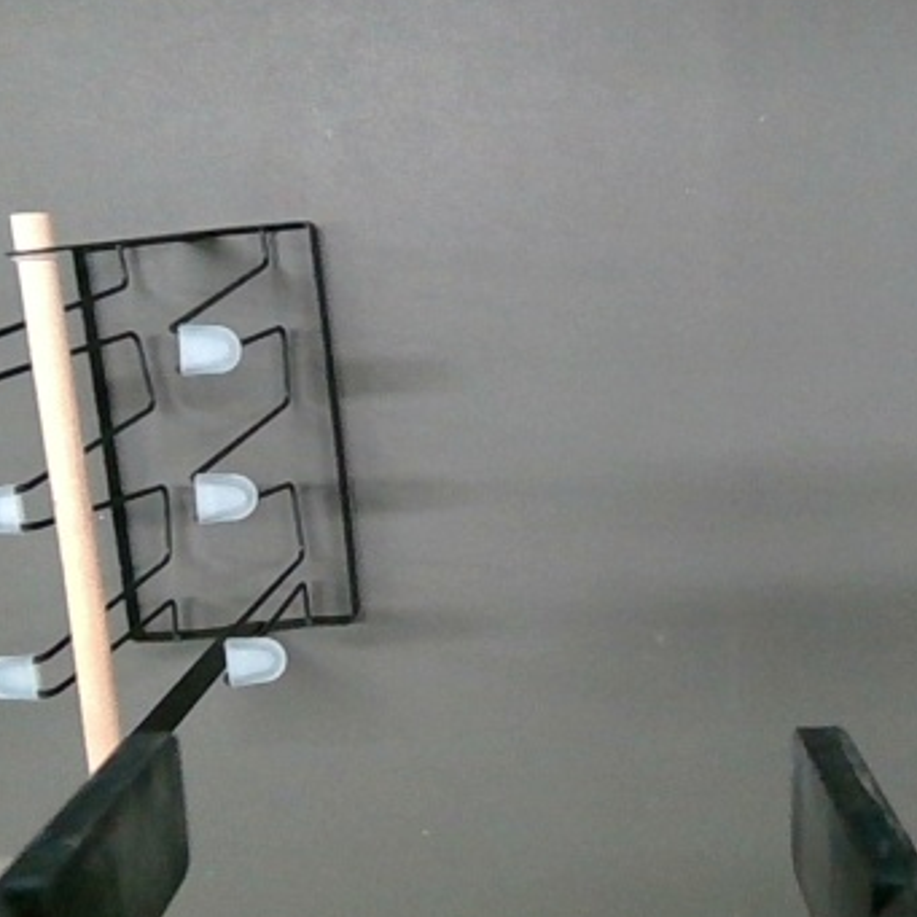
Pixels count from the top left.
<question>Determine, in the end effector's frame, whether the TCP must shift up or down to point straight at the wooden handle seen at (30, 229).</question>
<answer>Up.</answer>
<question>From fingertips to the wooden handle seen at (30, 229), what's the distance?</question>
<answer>12.7 in.</answer>
